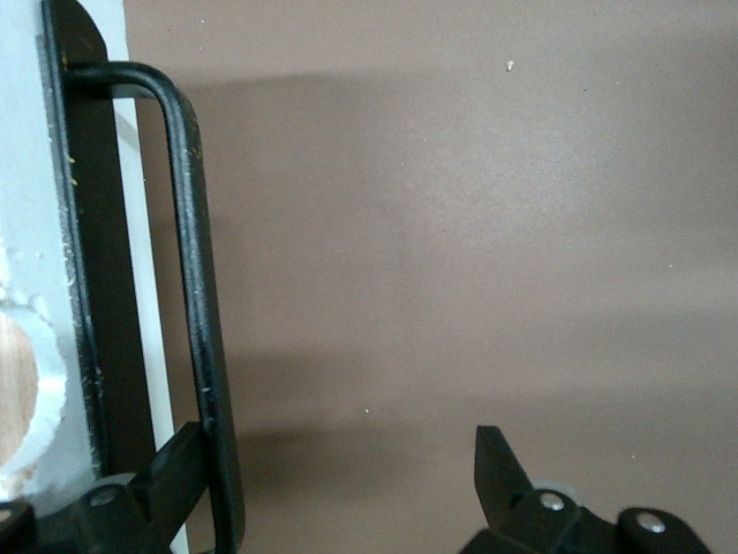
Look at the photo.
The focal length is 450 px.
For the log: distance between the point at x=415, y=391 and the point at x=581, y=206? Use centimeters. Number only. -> 16.1
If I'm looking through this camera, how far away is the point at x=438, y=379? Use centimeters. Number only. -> 29.0
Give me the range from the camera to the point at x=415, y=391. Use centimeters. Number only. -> 29.0
